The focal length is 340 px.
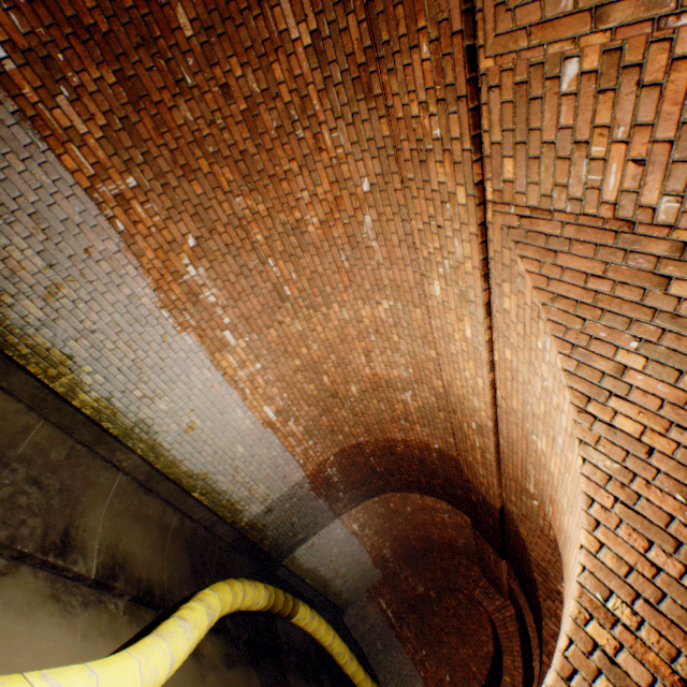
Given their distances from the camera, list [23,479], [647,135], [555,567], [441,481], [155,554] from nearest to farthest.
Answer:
[647,135]
[23,479]
[155,554]
[555,567]
[441,481]

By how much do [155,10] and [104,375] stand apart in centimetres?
376

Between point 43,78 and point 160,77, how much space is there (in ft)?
3.06

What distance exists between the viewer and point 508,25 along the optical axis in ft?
5.89

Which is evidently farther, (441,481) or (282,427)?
(441,481)

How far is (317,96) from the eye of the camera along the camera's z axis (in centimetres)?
312

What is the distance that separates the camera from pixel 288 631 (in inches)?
292

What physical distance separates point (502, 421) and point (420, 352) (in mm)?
1374

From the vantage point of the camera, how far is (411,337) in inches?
188

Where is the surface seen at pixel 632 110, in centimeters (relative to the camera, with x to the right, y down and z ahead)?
(135, -109, 161)

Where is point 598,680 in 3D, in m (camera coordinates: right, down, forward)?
(1.39, 1.83, 1.87)

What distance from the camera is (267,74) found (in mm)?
3137

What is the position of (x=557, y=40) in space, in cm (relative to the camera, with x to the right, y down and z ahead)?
(105, -148, 168)

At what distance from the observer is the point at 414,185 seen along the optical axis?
297 centimetres

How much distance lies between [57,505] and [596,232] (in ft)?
18.1

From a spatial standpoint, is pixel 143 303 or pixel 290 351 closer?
pixel 143 303

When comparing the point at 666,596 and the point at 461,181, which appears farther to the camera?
the point at 461,181

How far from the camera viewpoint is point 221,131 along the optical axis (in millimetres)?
3502

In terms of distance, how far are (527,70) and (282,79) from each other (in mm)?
2203

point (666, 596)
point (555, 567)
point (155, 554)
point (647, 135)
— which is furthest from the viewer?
point (555, 567)

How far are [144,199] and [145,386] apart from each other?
2.37 meters

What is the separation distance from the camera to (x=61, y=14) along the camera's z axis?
283 cm

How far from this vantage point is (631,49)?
1498mm
